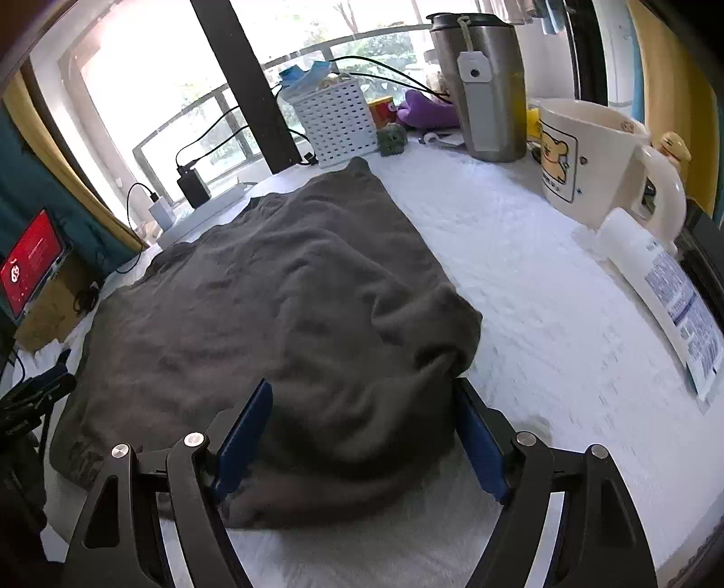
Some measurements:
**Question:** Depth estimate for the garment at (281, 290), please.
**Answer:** 0.187 metres.

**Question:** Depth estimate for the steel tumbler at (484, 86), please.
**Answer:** 0.167 metres.

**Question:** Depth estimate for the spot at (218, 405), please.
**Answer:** 0.144 metres.

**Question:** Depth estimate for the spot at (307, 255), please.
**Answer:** 0.198 metres.

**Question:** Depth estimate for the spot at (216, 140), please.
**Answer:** 1.545 metres.

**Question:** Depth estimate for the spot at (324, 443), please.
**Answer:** 0.113 metres.

